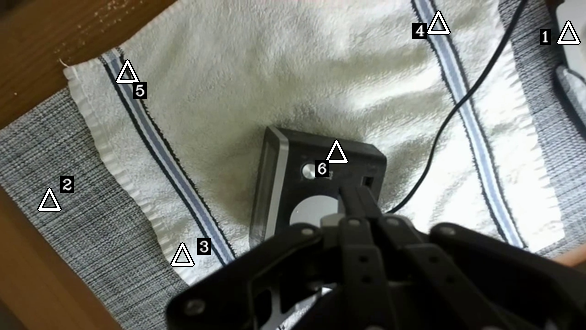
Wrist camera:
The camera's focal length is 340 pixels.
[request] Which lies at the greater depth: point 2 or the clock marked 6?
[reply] point 2
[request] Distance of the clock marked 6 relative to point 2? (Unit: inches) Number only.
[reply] 9.6
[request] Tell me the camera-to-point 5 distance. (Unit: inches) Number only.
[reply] 10.0
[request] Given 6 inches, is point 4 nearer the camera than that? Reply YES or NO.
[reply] NO
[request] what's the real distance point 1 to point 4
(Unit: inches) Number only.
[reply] 3.3
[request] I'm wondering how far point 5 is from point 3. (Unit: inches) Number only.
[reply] 6.0
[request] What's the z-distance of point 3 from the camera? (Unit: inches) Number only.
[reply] 11.1
